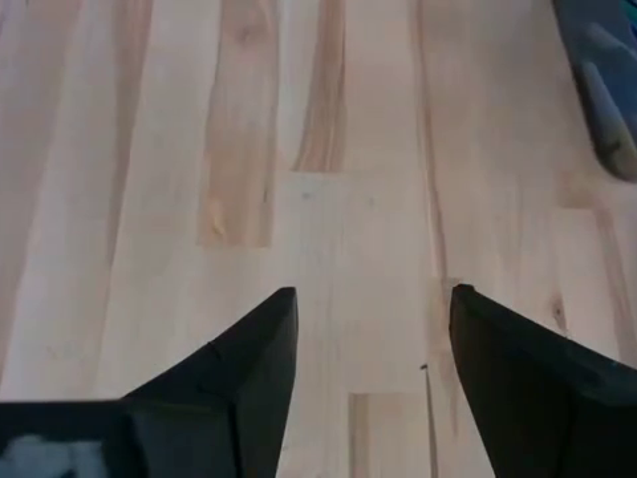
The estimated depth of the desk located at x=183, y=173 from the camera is 26 centimetres.
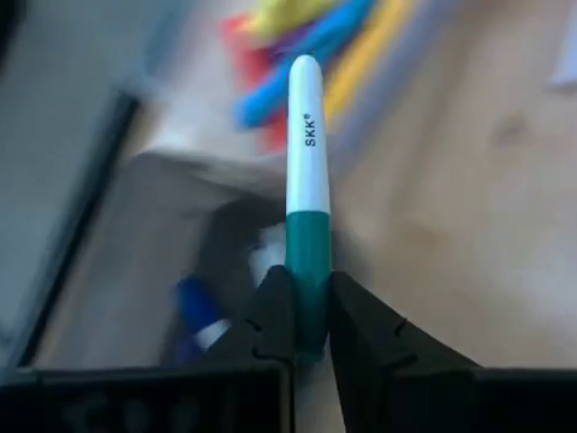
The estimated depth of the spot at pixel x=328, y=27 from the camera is 22 centimetres.
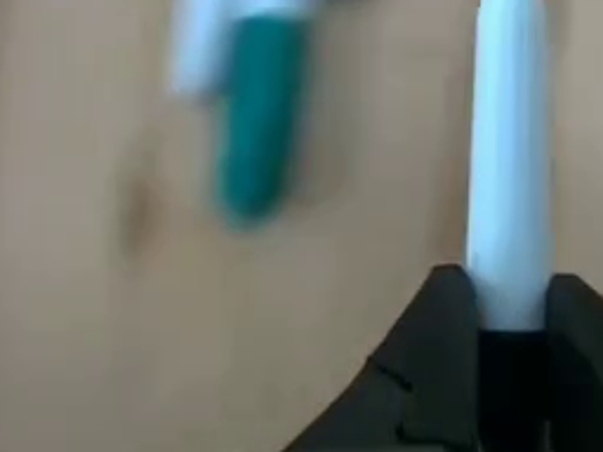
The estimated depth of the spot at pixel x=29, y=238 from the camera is 17 centimetres.
